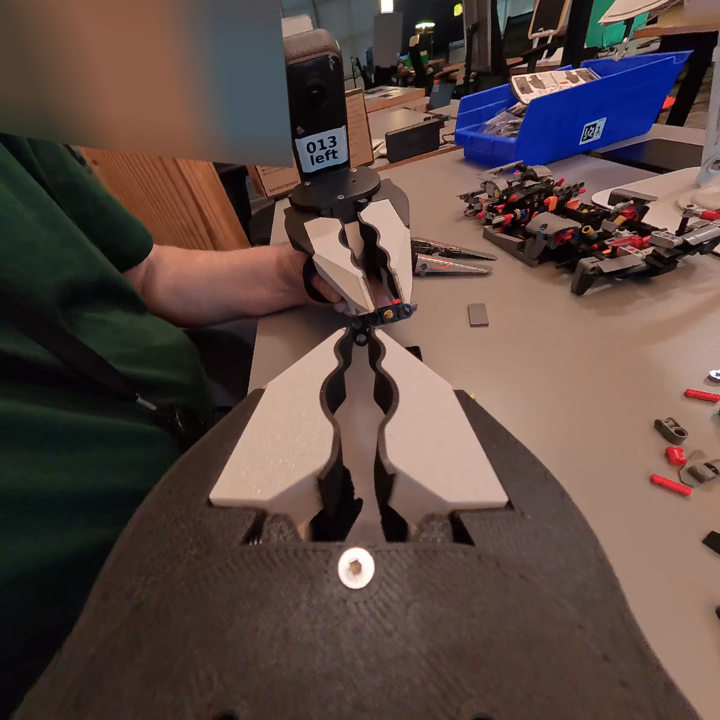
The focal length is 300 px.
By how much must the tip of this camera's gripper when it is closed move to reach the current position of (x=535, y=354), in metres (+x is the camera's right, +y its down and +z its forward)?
(0.142, 0.010, 0.093)

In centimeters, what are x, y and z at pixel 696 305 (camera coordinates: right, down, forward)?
(27.5, -4.4, 24.7)

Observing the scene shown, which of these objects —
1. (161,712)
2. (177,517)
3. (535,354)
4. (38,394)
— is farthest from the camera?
(535,354)

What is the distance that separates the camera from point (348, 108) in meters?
0.67

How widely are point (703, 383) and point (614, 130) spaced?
22.51 inches

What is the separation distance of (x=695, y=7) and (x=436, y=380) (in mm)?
484

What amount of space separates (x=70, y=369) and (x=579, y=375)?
1.143ft

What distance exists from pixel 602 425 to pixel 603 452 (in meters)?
0.02

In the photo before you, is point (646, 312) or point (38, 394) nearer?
point (38, 394)

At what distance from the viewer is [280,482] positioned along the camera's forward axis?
6.7 centimetres

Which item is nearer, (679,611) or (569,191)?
(679,611)

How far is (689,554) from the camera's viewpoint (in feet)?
0.47

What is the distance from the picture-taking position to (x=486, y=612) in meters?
0.04

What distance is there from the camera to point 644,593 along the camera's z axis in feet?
0.45

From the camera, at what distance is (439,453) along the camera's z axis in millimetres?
74

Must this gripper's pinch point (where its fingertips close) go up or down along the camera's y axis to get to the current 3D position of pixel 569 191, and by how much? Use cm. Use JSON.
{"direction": "up", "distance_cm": 16.6}

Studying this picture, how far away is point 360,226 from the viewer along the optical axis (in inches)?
8.56

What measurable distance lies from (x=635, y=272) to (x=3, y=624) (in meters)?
0.48

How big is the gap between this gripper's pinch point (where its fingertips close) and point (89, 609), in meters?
0.13

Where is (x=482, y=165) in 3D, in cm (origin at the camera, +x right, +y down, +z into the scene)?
(24.5, -39.1, 60.6)

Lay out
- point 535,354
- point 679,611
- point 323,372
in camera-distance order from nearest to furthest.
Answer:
point 323,372 → point 679,611 → point 535,354

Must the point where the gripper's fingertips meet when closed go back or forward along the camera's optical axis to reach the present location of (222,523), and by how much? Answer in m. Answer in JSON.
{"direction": "back", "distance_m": 0.093}

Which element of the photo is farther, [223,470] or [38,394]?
[38,394]

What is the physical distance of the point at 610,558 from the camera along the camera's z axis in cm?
14.7

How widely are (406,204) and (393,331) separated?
11.8 centimetres

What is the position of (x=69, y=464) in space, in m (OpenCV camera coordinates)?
(-0.166, 0.060, 0.172)

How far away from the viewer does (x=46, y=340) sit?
19.0cm
